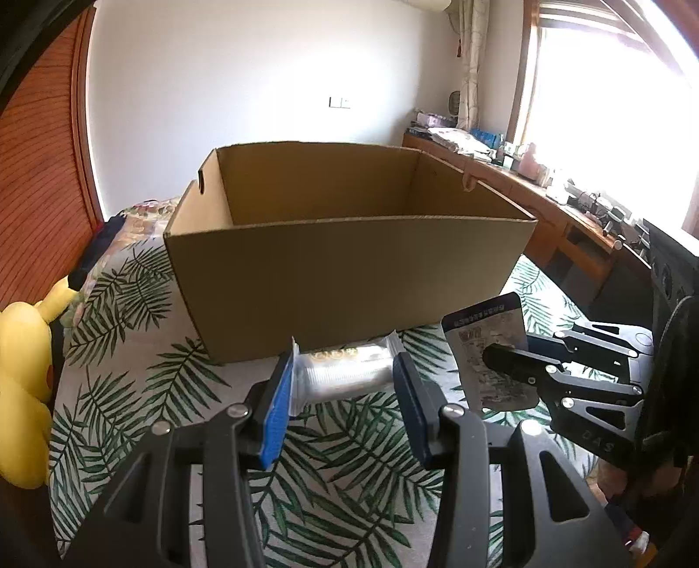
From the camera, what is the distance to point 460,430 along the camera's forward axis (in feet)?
0.218

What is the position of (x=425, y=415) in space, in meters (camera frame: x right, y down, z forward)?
(0.025, 0.039, 0.075)

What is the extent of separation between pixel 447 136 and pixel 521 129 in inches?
23.32

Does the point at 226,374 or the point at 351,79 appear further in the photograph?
the point at 351,79

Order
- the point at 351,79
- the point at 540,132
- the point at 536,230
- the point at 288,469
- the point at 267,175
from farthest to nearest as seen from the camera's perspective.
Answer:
1. the point at 351,79
2. the point at 540,132
3. the point at 536,230
4. the point at 267,175
5. the point at 288,469

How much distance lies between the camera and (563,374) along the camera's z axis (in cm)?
10.9

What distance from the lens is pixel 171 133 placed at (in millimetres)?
1328

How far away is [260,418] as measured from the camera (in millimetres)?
74

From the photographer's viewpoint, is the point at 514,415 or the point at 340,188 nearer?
the point at 514,415

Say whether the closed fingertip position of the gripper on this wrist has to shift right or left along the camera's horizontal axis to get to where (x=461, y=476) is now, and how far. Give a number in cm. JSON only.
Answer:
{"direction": "right", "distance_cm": 2.8}

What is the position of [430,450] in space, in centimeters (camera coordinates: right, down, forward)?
(2.4, 4.6, 6.5)

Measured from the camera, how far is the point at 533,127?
1.303 meters

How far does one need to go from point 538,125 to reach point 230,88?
2.147 m

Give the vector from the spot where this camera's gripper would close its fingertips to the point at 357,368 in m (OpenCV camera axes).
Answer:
(0.005, 0.000, -0.013)

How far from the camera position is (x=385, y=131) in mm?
1905

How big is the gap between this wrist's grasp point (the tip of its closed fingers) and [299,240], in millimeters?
68

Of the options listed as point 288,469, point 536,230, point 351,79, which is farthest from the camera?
point 351,79

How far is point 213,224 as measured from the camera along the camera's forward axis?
0.228 meters

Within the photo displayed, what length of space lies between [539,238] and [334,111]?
162.4cm

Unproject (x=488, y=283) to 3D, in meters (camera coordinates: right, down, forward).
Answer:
(0.142, -0.007, 0.245)

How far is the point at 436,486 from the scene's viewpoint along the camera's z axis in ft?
0.463

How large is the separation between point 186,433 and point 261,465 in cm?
2.8

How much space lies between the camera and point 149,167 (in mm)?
1400

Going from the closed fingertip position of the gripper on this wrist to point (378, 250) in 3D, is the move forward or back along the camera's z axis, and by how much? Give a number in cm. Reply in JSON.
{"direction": "forward", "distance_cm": 3.6}

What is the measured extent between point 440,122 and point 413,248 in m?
2.095

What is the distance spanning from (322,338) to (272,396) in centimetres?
12.8

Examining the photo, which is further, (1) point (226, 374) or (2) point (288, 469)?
(1) point (226, 374)
